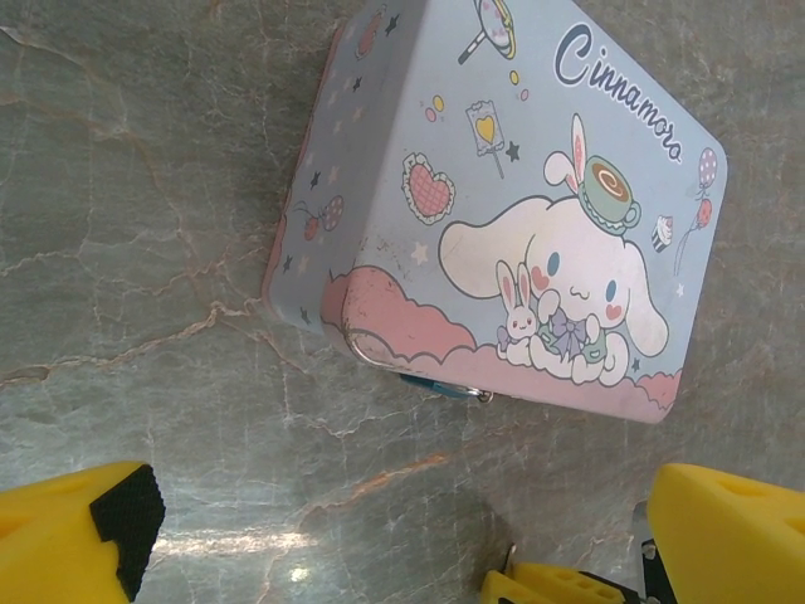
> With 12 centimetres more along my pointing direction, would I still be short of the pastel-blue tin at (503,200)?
no
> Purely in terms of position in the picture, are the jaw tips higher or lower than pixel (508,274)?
lower
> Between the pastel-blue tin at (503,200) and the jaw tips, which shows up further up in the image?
the pastel-blue tin at (503,200)
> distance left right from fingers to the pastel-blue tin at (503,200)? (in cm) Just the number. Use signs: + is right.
3.0
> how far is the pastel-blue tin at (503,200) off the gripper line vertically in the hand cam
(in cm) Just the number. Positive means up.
3.4
